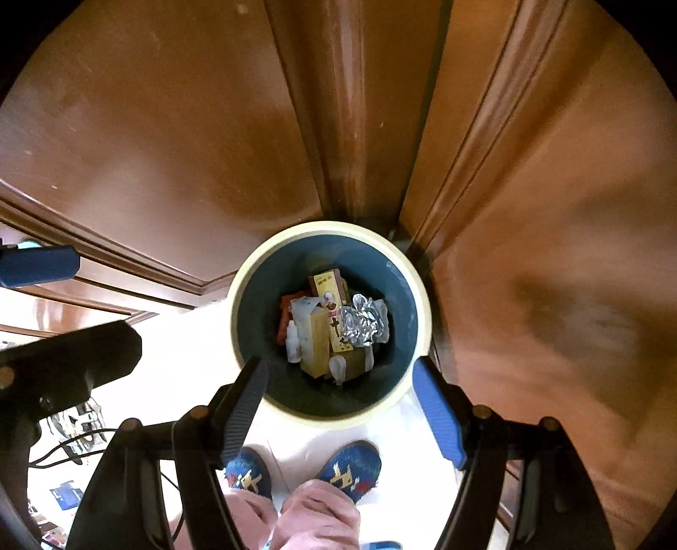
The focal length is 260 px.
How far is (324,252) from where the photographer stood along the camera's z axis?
350 millimetres

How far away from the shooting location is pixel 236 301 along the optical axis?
0.945 feet

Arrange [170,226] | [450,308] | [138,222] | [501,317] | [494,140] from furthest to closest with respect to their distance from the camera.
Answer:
[450,308] → [170,226] → [138,222] → [501,317] → [494,140]

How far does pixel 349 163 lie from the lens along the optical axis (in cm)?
21.5

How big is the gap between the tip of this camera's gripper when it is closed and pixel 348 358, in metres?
0.297

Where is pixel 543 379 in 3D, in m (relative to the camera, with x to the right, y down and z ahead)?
(0.126, 0.055, 0.116)

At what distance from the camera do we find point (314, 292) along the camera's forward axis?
0.429 metres

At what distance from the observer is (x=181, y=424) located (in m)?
0.062

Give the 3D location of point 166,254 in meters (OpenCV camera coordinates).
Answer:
(-0.210, -0.043, 0.260)

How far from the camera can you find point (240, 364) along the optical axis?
0.273m

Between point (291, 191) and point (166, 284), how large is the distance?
247 millimetres

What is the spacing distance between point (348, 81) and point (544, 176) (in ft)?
0.415

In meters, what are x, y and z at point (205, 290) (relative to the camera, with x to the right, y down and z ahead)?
(-0.235, 0.001, 0.410)

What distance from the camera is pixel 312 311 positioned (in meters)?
0.400

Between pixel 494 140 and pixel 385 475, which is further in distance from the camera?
pixel 385 475

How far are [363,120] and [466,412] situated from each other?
19.3 cm

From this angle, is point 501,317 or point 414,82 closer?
point 414,82

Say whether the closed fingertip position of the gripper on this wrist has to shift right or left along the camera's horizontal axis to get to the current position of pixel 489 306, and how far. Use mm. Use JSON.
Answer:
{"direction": "right", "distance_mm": 114}

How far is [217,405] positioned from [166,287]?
34.0 cm

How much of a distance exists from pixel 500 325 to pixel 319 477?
0.471 m

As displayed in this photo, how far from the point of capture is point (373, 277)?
14.93 inches

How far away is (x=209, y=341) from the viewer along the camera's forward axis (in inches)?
20.38

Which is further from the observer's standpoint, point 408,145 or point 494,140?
point 408,145

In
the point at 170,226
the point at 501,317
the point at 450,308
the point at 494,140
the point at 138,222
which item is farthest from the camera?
the point at 450,308

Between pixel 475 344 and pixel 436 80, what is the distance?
0.222 metres

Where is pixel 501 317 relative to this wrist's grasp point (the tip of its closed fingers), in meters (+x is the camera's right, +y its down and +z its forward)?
(0.116, -0.017, 0.032)

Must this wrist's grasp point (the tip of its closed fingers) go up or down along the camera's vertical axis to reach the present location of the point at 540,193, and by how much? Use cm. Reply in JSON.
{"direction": "up", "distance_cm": 8.4}
